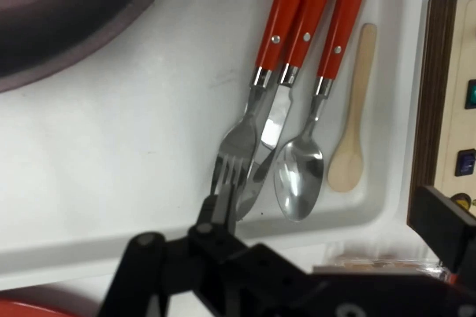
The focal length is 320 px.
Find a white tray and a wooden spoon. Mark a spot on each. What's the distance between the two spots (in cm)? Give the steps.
White tray: at (111, 141), depth ≈ 22.3 cm
Wooden spoon: at (351, 145), depth ≈ 24.5 cm
Difference across the image ≈ 17.1 cm
Depth difference = 24.5 - 22.3 = 2.2 cm
Distance = √(difference across the image² + depth difference²) = √(17.1² + 2.2²) = 17.2 cm
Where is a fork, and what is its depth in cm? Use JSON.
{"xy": [239, 138], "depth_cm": 23.2}
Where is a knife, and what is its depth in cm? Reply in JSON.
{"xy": [273, 120], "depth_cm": 23.2}
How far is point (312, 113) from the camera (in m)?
0.234
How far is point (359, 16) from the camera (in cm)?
21.9
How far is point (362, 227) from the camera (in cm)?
25.5
